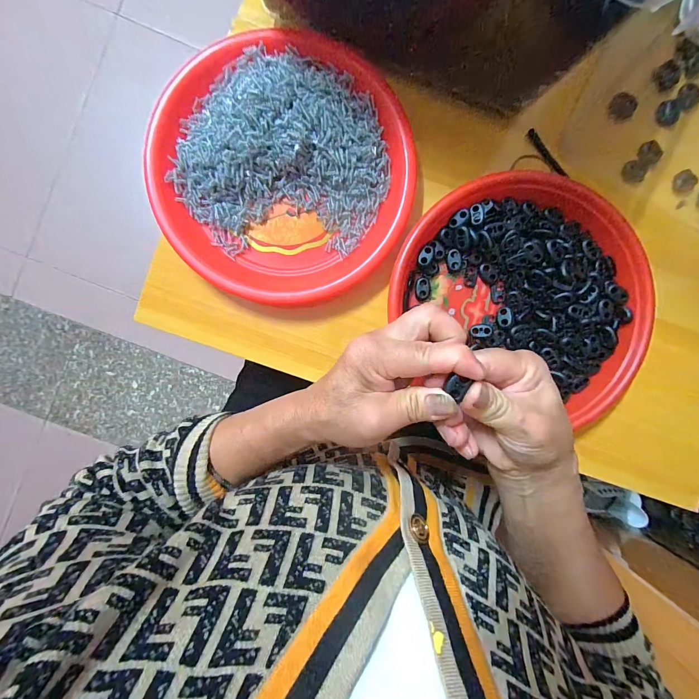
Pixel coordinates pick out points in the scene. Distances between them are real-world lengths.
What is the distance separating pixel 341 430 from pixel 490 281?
0.214m

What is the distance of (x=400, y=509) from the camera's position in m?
0.216

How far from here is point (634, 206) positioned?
328 millimetres

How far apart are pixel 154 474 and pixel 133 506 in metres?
0.026

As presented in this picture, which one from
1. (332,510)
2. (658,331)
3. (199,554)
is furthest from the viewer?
(658,331)

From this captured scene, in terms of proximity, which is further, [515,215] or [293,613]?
[515,215]

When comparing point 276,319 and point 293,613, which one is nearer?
point 293,613

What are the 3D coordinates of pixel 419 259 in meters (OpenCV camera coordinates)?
(0.064, -0.082, 0.308)

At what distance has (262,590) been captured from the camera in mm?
163

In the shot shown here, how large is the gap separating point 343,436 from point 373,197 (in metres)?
0.219

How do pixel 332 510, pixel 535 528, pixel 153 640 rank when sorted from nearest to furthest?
pixel 153 640
pixel 332 510
pixel 535 528

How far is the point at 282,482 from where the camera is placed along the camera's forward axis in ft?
0.720

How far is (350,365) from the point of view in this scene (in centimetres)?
20.1

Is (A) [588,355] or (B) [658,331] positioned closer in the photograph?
(A) [588,355]

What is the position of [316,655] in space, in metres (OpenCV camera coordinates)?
(-0.014, 0.135, 0.147)

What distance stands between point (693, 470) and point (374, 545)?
15.01 inches

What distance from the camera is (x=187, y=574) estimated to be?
6.54 inches

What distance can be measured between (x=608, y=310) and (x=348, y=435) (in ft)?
0.930

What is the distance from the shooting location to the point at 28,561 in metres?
0.187

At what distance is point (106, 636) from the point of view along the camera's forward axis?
0.136 m

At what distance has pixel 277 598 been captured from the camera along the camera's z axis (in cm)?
16.2

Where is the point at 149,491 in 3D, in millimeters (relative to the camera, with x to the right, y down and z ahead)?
(-144, 102, 241)

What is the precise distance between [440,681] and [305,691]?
0.206 feet
